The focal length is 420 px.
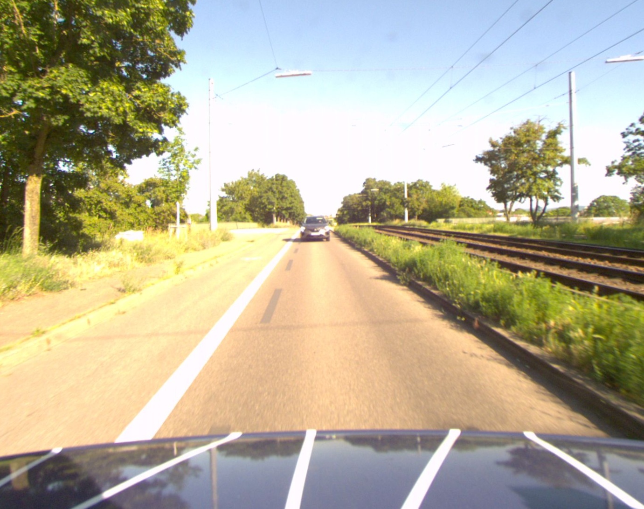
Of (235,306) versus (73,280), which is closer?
(235,306)

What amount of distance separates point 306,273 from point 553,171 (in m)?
29.7

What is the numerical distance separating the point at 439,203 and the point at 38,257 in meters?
76.0

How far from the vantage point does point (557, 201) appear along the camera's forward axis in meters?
34.2

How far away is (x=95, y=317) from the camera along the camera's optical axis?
7115mm

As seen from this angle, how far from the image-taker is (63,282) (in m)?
9.61

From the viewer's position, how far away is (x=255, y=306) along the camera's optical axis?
7987 mm

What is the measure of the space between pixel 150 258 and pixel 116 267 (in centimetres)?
186

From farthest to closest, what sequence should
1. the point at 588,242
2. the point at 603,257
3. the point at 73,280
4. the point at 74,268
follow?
the point at 588,242 → the point at 603,257 → the point at 74,268 → the point at 73,280

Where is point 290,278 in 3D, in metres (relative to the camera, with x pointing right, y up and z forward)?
(-0.88, -0.61, 11.40)

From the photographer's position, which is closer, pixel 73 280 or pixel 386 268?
pixel 73 280

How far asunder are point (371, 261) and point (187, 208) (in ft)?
74.0

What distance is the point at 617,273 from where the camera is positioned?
370 inches

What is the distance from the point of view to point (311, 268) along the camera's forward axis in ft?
43.8

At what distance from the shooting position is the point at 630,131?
3328cm

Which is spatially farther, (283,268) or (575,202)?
(575,202)

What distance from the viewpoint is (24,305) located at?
26.5 ft

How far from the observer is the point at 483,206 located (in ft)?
248

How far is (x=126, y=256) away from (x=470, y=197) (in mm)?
72827

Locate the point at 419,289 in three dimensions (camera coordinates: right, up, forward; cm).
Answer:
(193, -68, 870)

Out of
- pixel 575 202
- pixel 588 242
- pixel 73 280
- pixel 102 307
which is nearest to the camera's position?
pixel 102 307

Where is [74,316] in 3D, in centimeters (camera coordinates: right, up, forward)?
(-422, -103, 722)

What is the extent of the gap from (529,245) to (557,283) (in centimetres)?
1053
